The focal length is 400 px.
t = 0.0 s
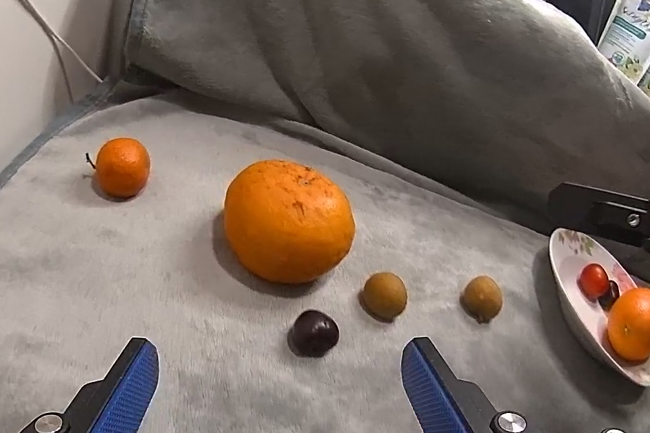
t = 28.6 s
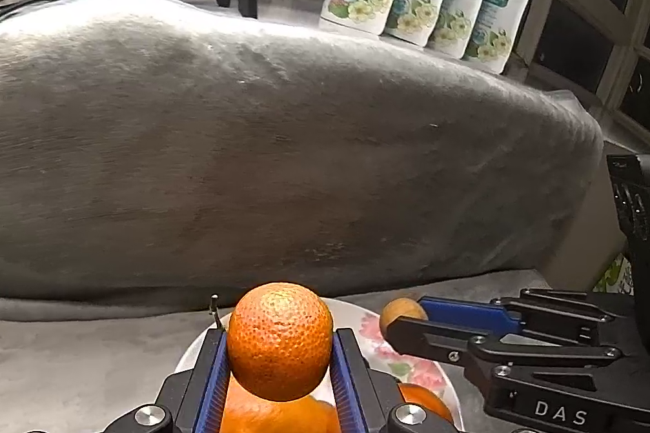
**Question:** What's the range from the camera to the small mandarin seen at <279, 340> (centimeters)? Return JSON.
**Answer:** {"result_cm": 10.5}

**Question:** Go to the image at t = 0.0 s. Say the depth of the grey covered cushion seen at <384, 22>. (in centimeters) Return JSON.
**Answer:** {"result_cm": 26.0}

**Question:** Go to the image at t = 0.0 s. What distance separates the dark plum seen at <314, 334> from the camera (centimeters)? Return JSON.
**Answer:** {"result_cm": 18.7}

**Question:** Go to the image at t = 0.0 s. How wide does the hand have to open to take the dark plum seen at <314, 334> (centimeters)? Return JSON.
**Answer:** {"result_cm": 2.5}

